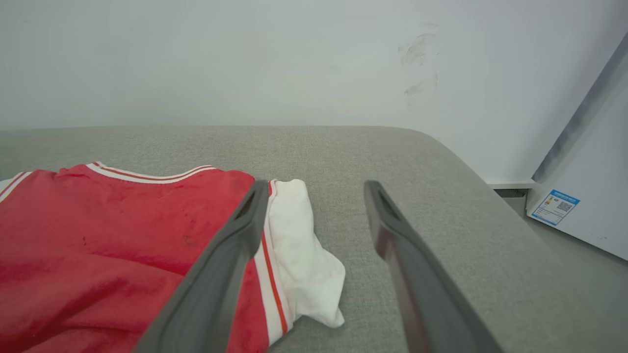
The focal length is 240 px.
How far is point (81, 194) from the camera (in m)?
0.244
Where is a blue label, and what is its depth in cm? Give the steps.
Location: (554, 207)
Opposite edges: (539, 221), (566, 194)
Apparent size = sqrt((566 - 539)^2 + (221 - 194)^2) = 38 px
Real size ≈ 11.3 cm
Distance from the camera = focal length * real size / apparent size = 240 * 11.3 / 38 = 71.4 cm
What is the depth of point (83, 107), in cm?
54.8
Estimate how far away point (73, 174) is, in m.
0.261
